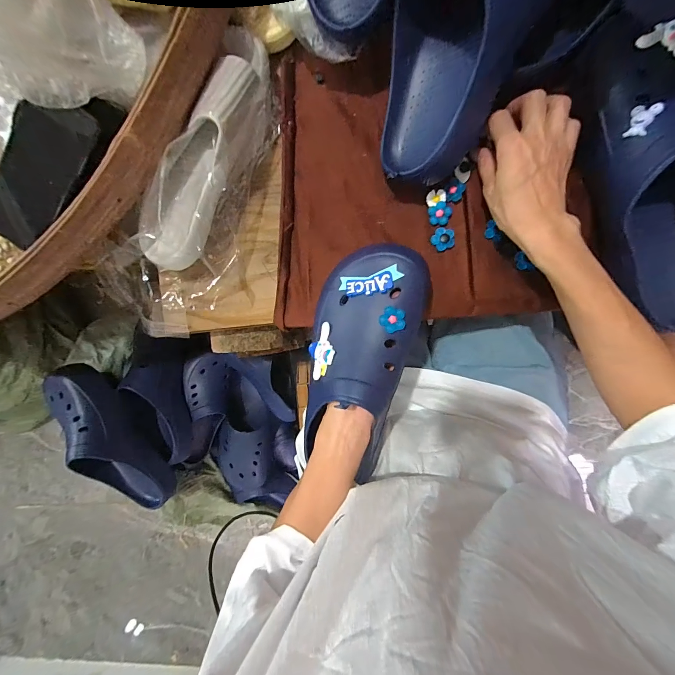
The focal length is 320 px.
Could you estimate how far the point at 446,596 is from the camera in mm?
211

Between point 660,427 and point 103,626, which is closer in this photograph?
point 660,427

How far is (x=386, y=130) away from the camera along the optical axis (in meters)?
0.345

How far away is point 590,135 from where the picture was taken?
32.8 centimetres

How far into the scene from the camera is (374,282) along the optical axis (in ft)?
1.010

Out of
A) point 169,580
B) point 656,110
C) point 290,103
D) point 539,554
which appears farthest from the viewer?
point 169,580

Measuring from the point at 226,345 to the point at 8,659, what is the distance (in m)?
2.272

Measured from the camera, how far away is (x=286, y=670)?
0.185m

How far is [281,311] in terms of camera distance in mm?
397

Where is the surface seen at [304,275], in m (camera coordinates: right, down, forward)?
(-0.040, -0.075, 0.393)

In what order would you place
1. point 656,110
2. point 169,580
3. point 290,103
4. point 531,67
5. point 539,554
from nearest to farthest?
1. point 539,554
2. point 656,110
3. point 531,67
4. point 290,103
5. point 169,580

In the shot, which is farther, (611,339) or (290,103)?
(290,103)

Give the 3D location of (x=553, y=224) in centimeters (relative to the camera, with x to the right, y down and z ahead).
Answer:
(19.8, -10.3, 29.7)

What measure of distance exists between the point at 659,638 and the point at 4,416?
167.5 centimetres

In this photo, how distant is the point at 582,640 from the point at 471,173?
15.57 inches

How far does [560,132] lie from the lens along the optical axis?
0.297 m

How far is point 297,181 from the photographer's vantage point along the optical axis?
393mm

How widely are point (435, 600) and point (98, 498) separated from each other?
1553 mm

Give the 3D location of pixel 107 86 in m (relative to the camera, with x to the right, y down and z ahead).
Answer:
(-0.242, -0.265, 0.342)

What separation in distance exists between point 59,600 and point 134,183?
6.463 ft

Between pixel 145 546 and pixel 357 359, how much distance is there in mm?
1468

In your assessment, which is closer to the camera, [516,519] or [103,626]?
[516,519]

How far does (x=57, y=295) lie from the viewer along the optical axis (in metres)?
1.045
